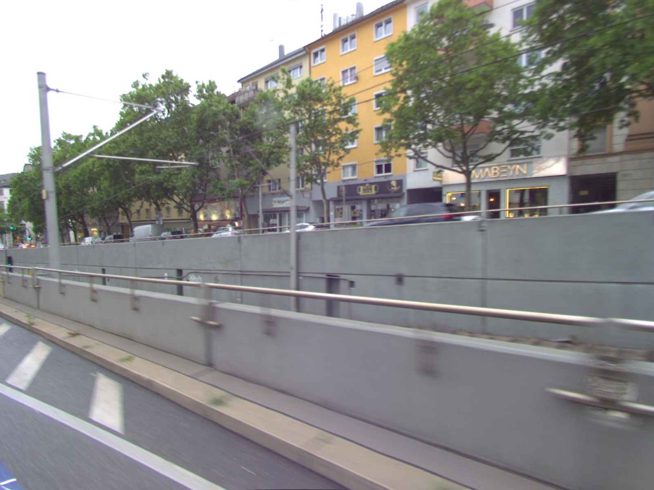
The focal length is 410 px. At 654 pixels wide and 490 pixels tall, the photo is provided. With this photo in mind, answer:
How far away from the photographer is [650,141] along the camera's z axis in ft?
75.8

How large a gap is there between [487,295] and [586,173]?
19.3 metres

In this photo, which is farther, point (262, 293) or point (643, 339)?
point (262, 293)

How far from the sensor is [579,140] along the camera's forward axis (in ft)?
70.8

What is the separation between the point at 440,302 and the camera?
1149 centimetres

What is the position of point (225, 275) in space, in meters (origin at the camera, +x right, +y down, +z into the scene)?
(-4.51, 1.33, 17.74)

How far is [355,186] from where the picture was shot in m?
36.8

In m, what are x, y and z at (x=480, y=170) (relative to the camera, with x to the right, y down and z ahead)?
(10.58, -5.05, 29.19)

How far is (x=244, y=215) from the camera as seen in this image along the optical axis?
159 feet

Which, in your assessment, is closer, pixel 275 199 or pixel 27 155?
pixel 275 199

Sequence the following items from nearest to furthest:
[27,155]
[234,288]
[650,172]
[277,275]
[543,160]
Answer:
[277,275] < [234,288] < [650,172] < [543,160] < [27,155]

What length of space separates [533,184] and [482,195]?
8443 mm

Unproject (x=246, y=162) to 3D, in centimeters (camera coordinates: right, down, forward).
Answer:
(-819, -809, 4078)

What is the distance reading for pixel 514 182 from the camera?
2785cm

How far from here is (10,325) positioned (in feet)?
24.9

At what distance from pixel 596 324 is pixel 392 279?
5.01m

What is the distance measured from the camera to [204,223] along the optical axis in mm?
54267

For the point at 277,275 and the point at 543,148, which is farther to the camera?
the point at 543,148

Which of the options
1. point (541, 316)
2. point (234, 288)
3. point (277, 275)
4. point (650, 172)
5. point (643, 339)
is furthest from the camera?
point (650, 172)

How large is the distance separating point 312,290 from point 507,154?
20.0m

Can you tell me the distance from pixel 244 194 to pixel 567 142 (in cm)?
2641

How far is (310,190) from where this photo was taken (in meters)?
40.5

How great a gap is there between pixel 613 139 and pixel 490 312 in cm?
1995
